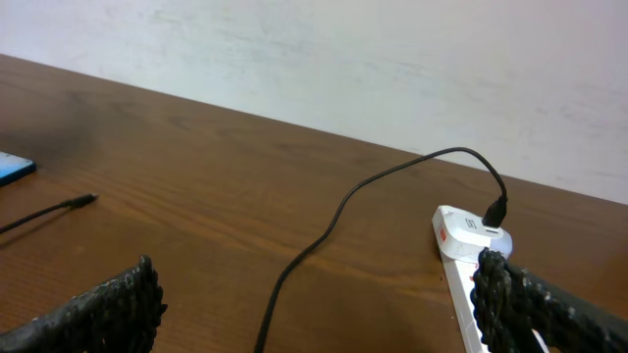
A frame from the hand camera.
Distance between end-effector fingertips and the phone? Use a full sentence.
Distance from the claw tips to the phone is estimated at 16.9 in.
